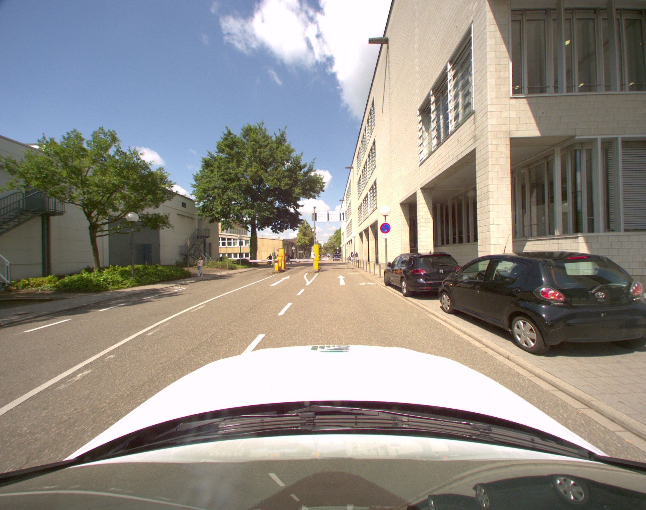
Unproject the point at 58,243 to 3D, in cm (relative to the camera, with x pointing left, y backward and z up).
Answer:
(1721, -1544, 62)

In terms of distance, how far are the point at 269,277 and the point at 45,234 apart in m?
13.0

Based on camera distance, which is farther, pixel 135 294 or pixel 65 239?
pixel 65 239

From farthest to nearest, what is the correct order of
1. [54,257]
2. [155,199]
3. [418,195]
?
[54,257], [155,199], [418,195]

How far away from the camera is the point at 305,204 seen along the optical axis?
3159cm

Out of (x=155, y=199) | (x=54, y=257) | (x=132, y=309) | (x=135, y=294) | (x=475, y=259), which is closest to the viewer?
(x=475, y=259)

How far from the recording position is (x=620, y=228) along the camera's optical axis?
7283 mm

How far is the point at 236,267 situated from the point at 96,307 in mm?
20873

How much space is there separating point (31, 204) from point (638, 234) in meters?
27.5

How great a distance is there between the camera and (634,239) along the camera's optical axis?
23.9 feet

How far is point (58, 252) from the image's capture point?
15.5m

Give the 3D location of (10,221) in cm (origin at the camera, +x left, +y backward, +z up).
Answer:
(1715, -1307, 174)

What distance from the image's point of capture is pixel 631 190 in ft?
24.9

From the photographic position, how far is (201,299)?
869cm

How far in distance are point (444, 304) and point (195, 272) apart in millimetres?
21012

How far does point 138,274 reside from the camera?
45.4 feet

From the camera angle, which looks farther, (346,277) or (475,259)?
(346,277)

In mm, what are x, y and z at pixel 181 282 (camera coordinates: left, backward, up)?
(8715, -14456, -1729)

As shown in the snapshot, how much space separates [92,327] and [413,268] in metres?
8.46

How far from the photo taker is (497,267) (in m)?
4.40

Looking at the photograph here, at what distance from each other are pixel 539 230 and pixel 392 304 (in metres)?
7.76

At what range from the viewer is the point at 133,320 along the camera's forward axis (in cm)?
592
